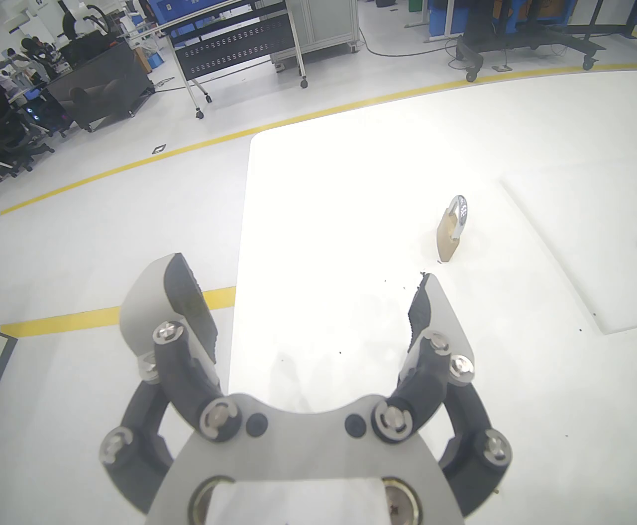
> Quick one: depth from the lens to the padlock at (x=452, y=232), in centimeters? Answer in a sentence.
Seen from the camera, the padlock at (x=452, y=232) lies at a depth of 22.6 cm.
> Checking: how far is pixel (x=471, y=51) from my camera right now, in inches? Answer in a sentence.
From the viewpoint of this photo, pixel (x=471, y=51) is 62.9 in away.
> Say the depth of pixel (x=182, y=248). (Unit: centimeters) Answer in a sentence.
From where the picture was taken, pixel (x=182, y=248) is about 130.6 cm away.
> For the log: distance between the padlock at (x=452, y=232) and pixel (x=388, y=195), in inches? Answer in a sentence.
In the real scene, the padlock at (x=452, y=232) and pixel (x=388, y=195) are separated by 4.3 in, point to point.
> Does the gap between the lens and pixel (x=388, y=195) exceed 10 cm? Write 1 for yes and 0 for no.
1
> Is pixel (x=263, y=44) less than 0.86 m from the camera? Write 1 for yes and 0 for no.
0
